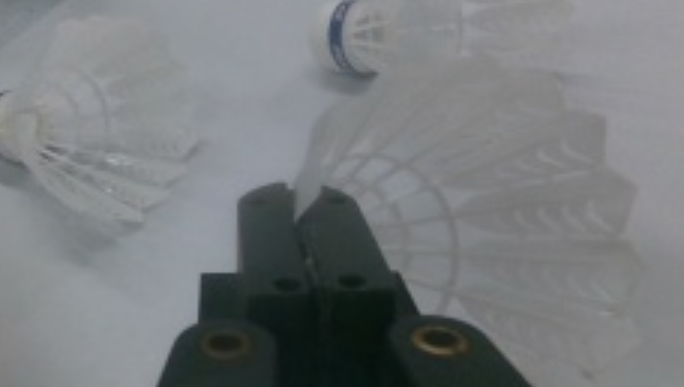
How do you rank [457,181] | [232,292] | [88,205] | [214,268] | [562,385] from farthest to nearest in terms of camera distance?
[88,205], [214,268], [457,181], [562,385], [232,292]

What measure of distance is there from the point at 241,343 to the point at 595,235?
101 millimetres

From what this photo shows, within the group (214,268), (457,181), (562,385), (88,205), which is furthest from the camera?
(88,205)

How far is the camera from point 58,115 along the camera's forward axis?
19.3 centimetres

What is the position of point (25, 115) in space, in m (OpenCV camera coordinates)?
(-0.095, -0.024, 0.184)

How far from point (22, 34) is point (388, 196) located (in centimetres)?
23.2

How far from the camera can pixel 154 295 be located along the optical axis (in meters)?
0.176

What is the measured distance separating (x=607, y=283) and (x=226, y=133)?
0.130 metres

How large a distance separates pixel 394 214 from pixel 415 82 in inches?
1.26

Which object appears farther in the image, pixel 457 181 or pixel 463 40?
pixel 463 40

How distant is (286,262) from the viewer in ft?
0.296

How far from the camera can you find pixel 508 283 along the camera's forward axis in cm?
14.5

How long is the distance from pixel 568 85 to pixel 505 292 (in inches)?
4.05

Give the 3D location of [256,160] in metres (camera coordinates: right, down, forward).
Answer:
(-0.028, -0.011, 0.212)

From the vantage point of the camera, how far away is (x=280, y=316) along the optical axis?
82 millimetres

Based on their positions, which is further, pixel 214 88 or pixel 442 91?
pixel 214 88

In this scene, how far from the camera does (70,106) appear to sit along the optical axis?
19.6 cm

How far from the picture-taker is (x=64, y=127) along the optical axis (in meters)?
0.196

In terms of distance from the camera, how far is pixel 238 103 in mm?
236

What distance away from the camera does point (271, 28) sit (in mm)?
271

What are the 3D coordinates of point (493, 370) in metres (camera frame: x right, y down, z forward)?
(0.015, 0.018, 0.071)
